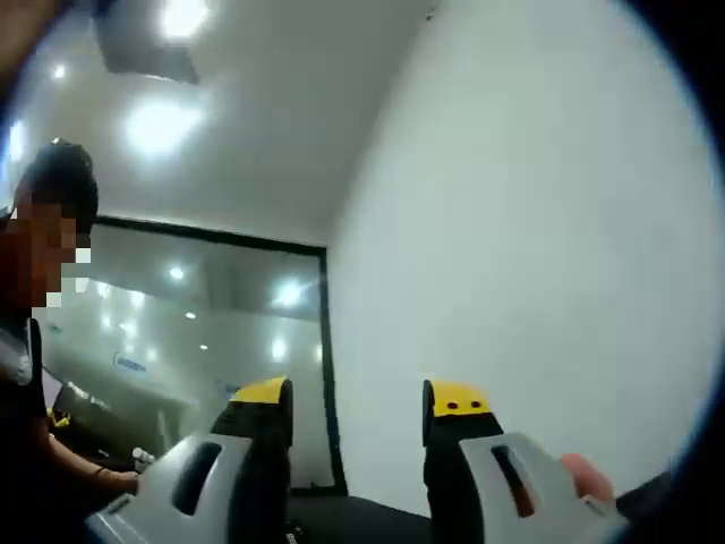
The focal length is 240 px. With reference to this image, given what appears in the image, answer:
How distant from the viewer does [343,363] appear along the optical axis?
40.59 inches

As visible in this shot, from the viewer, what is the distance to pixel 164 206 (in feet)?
4.13

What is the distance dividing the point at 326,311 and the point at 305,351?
1.021ft

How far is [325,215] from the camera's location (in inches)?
62.80

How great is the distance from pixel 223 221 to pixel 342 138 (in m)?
0.97

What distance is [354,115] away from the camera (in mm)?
1154

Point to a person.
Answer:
(27, 340)

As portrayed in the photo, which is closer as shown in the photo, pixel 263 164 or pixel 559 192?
pixel 559 192

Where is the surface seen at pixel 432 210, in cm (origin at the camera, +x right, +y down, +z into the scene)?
(18.6, -15.9, 58.7)

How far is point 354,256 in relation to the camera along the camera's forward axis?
1.14 m

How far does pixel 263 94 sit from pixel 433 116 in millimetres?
974

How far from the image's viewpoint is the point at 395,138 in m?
0.86

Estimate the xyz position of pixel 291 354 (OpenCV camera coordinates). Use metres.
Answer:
(-0.360, 0.434, 1.177)

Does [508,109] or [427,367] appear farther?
[427,367]

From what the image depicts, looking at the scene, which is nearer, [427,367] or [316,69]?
[427,367]

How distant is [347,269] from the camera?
1.20 m

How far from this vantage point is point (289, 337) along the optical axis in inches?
48.69

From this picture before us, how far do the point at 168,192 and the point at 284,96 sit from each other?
1.02 m
